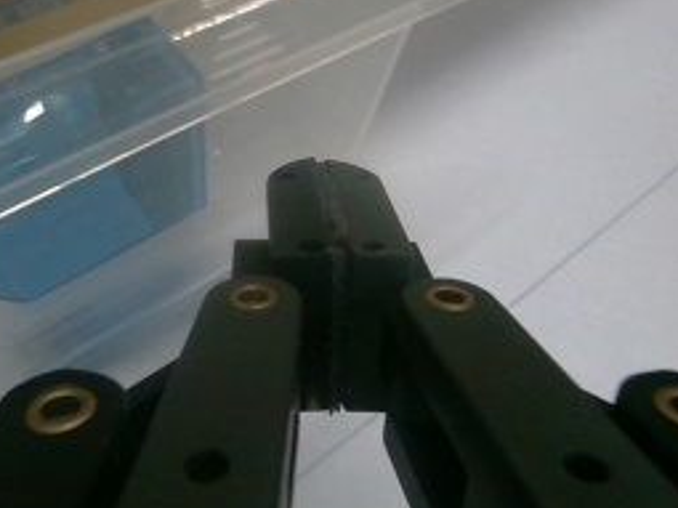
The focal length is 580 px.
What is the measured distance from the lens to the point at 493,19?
0.253m

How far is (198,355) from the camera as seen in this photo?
0.228 ft

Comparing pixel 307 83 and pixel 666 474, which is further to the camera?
pixel 307 83

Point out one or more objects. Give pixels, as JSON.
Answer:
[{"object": "clear plastic drawer", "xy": [115, 142]}]

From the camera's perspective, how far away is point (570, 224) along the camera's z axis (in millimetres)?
206

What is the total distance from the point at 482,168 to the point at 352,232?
127mm

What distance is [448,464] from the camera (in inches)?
2.95

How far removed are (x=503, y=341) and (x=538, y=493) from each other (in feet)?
0.080

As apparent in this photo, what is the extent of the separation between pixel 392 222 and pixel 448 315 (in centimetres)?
2.6

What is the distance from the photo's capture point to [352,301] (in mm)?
92

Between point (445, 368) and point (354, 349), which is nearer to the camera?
point (445, 368)

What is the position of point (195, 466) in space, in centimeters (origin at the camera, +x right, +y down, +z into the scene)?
(-1.4, 2.1, 5.5)

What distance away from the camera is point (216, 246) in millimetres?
176

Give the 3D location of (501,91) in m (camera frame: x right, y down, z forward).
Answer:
(0.062, -0.063, 0.233)

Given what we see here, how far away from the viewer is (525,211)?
20.5 centimetres

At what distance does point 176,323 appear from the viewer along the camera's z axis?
161mm

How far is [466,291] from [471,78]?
0.168 metres

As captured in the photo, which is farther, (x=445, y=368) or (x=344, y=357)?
(x=344, y=357)
